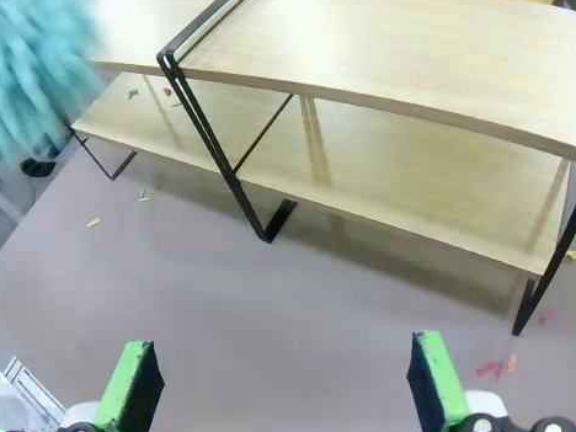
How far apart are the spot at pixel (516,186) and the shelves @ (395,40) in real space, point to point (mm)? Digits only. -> 222
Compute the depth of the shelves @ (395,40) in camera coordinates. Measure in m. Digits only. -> 0.373
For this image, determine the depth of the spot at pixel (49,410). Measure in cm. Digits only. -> 76.7
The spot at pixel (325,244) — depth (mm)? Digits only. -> 673
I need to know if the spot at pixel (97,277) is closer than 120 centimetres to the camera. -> Yes.
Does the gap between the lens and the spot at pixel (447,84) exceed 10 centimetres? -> Yes.
